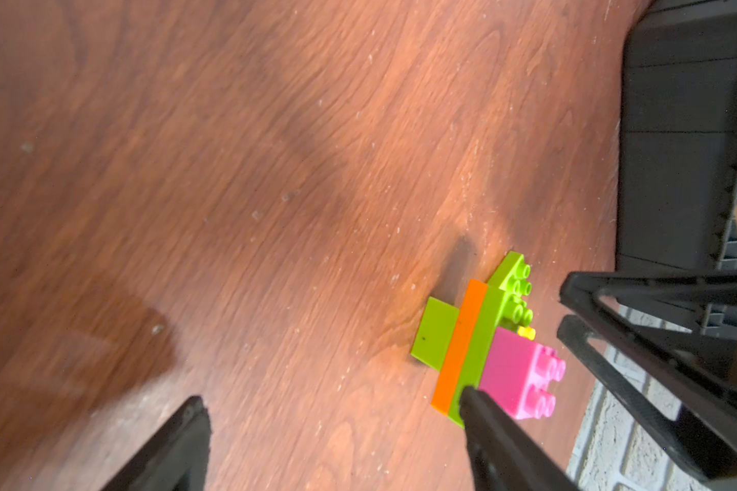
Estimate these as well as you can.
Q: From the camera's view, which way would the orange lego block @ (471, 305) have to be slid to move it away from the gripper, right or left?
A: right
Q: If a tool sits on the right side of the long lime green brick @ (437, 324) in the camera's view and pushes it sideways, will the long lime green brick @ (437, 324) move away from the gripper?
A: no
